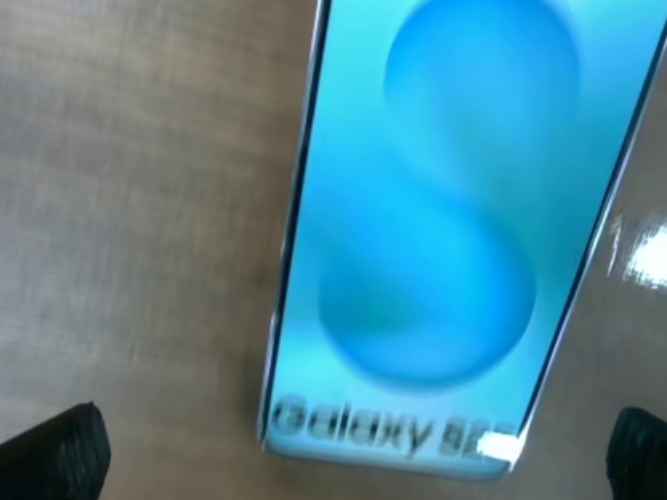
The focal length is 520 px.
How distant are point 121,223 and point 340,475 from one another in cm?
9.3

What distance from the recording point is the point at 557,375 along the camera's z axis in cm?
14.0

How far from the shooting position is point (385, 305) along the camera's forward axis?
0.122 m

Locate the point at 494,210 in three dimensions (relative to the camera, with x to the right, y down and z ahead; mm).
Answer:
(36, -9, 113)

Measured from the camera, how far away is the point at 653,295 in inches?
5.17

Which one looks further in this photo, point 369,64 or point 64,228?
point 64,228

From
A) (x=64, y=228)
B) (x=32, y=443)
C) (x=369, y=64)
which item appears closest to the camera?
(x=32, y=443)

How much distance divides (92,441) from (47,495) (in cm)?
1.3

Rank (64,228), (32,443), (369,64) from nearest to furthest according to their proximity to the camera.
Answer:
(32,443), (369,64), (64,228)

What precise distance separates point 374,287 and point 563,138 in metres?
0.053

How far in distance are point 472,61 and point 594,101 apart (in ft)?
0.090

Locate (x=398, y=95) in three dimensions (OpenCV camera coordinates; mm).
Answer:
(13, -32, 106)

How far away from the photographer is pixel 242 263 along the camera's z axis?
129mm

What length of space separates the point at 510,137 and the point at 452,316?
0.143 ft

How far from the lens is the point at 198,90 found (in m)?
0.114

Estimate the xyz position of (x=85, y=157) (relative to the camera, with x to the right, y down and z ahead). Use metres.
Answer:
(-0.055, -0.021, 0.120)

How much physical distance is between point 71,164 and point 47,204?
0.46 inches

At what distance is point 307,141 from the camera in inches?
4.35

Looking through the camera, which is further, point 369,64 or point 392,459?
point 392,459

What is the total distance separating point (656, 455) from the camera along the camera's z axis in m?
0.079

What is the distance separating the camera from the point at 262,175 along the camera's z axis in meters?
0.121

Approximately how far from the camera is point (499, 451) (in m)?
0.138
